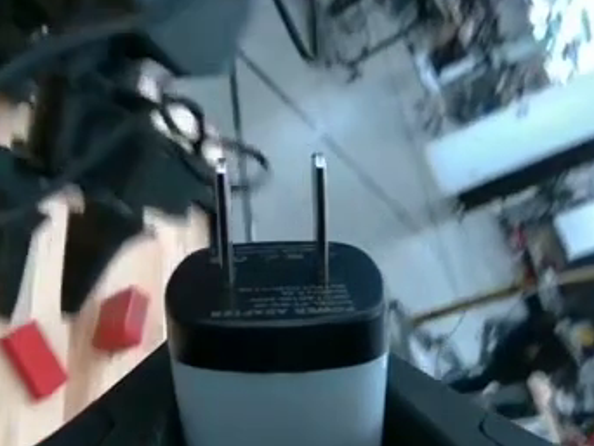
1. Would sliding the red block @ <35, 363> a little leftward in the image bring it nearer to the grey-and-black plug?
no
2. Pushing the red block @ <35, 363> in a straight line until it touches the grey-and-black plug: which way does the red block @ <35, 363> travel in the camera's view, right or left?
right
